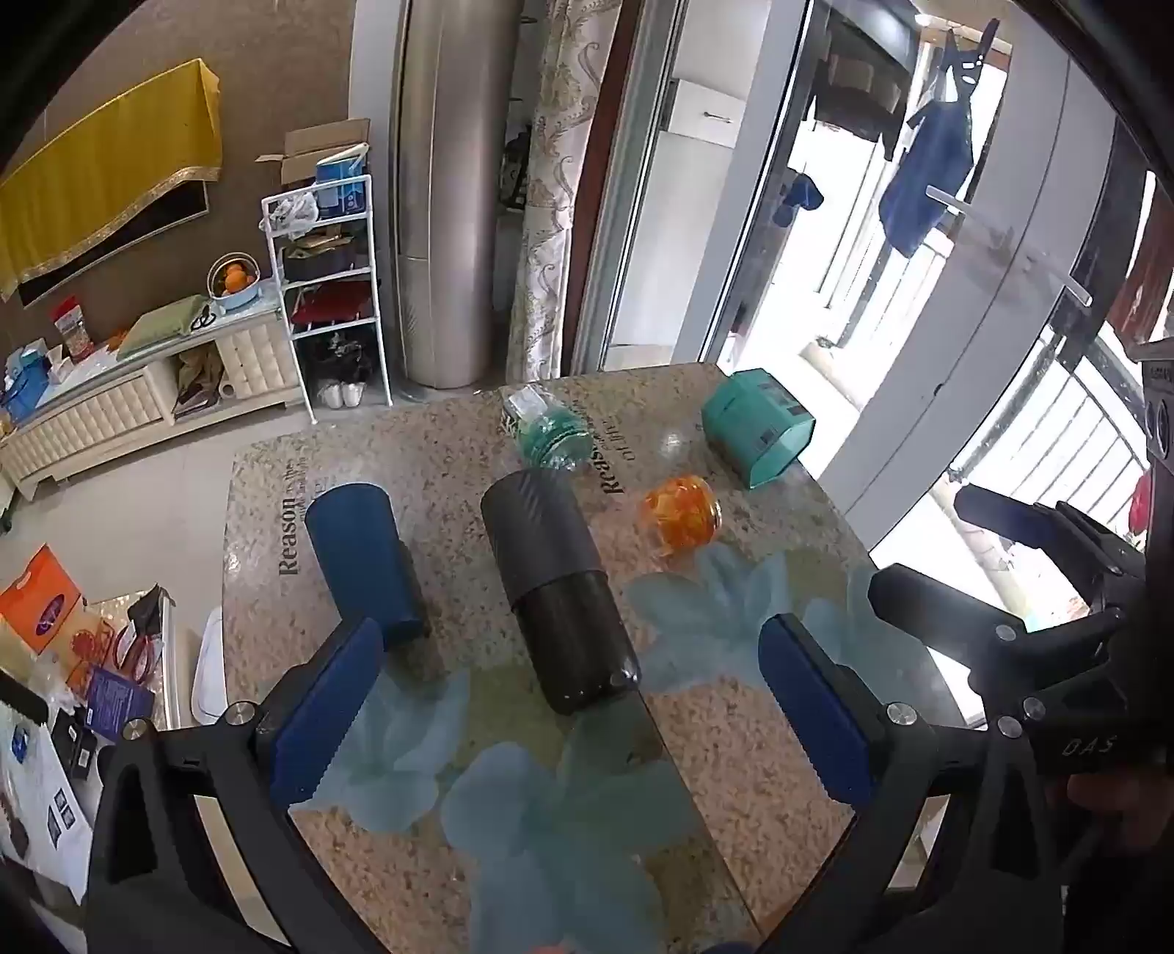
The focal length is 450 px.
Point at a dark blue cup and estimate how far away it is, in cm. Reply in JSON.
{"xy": [363, 561], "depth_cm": 28.5}
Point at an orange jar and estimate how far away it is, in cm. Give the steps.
Location: (682, 514)
Opposite edges: (664, 481), (702, 545)
Span in the image = sqrt((702 - 664)^2 + (545 - 481)^2) = 74 px
True span: about 6.3 cm
Distance from the camera = focal length * true span / span in the image = 450 * 6.3 / 74 = 38.3 cm
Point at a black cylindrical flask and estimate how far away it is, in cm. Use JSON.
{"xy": [558, 594], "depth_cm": 28.6}
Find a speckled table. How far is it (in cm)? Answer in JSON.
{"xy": [734, 770], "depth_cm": 28.0}
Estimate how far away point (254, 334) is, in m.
1.145
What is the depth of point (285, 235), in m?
0.932
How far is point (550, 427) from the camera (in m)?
0.396
